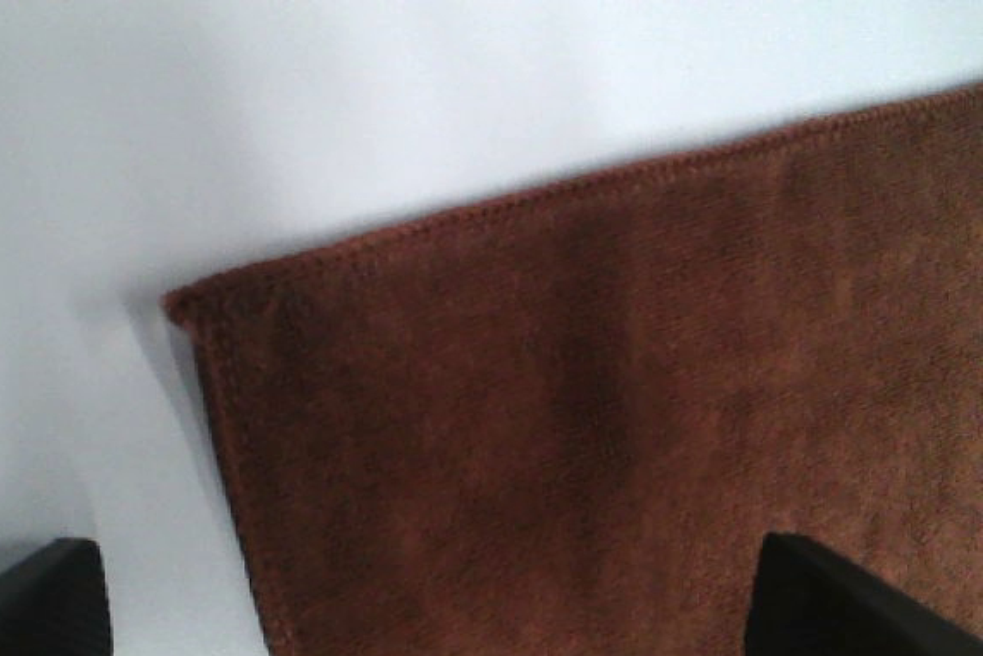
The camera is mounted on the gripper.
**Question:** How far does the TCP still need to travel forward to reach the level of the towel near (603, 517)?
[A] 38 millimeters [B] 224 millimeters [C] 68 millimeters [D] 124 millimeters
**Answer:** [A]

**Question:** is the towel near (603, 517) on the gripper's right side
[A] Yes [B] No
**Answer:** [A]

